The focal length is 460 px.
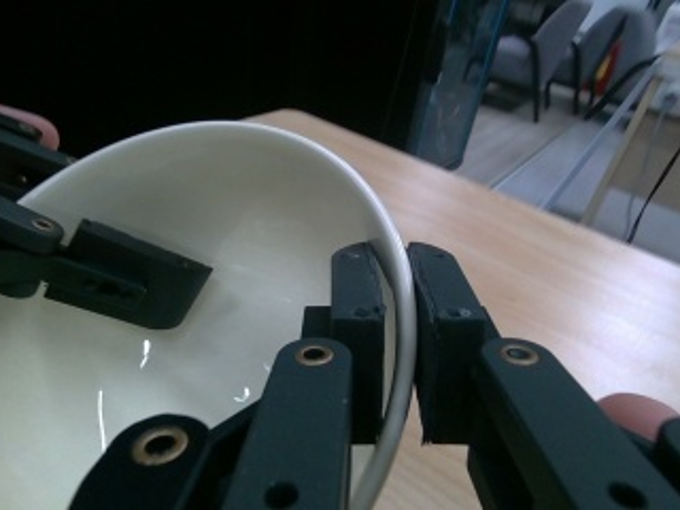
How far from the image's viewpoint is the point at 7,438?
126 millimetres

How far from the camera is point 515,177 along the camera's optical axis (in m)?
2.265

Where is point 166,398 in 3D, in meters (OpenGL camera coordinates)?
(-0.059, -0.049, -0.158)

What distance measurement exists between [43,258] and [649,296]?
446 mm

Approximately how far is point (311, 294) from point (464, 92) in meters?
1.814

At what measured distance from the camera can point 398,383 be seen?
0.264 ft

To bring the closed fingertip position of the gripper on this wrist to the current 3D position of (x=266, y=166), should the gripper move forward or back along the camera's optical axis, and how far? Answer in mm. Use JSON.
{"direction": "forward", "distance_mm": 23}

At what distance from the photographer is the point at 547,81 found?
10.725ft

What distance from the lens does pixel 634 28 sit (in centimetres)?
317.2

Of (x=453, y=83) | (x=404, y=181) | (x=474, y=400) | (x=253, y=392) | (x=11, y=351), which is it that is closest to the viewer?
(x=474, y=400)

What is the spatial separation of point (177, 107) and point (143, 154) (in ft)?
3.874

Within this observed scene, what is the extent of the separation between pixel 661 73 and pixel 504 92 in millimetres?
2453

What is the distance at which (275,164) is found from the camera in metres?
0.133

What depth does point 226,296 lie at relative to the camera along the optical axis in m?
0.163

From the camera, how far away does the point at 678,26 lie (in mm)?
2566

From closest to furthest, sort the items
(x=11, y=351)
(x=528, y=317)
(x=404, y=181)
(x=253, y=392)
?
(x=11, y=351), (x=253, y=392), (x=528, y=317), (x=404, y=181)

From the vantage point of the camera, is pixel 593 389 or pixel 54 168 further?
pixel 593 389

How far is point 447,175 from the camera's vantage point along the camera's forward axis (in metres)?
0.543

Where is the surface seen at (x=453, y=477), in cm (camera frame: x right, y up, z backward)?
(5.8, -11.3, -23.4)

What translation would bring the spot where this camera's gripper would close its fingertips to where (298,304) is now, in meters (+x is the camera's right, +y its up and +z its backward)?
(-0.025, -0.010, -0.042)

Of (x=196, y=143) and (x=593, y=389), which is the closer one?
(x=196, y=143)

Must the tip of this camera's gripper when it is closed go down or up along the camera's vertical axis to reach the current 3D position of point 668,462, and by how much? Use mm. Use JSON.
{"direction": "down", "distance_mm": 19}

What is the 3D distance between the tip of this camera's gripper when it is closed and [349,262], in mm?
22

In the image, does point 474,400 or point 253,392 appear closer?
point 474,400

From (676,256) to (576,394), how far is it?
2.006m

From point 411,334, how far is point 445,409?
0.55 inches

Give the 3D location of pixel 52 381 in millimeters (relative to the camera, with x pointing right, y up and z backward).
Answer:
(-88, -39, -143)
